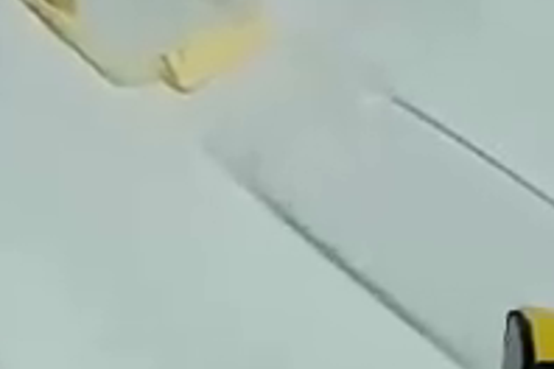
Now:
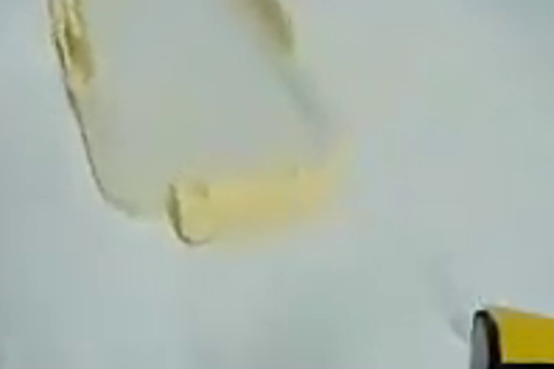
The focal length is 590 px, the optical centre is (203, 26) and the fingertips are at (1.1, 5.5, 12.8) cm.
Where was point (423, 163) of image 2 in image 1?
[324, 14]
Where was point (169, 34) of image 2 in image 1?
out of view
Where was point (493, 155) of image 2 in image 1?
[373, 1]
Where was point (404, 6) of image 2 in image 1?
out of view
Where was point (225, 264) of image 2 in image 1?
[212, 96]
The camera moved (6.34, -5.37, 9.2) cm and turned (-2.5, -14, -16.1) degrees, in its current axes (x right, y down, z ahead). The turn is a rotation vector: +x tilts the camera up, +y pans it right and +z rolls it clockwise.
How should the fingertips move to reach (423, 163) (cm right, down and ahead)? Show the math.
Match in image 1: (324, 14)
Lens distortion: too large to triangulate
Depth by eye: about 25.8 cm
Right of the camera: about 10.3 cm
Down from the camera: about 6.4 cm
From the fingertips = (right, down, depth) - fingertips = (10.3, 6.4, 25.8) - (1.1, 5.5, 12.8) = (9.2, 0.9, 13.0) cm
If I closed now, would that point be between the fingertips? no
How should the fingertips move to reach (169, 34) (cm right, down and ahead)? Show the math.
Match in image 1: out of view, so can't triangulate
Depth by eye: about 30.6 cm
Right of the camera = (x - centre x) * depth / focal length = (169 - 203) * 30.6 / 590 = -1.8 cm
Down from the camera = (y - centre y) * depth / focal length = (34 - 26) * 30.6 / 590 = 0.4 cm
From the fingertips = (right, down, depth) - fingertips = (-1.8, 0.4, 30.6) - (1.1, 5.5, 12.8) = (-2.9, -5.1, 17.8) cm
If I closed now, would that point be between the fingertips? no
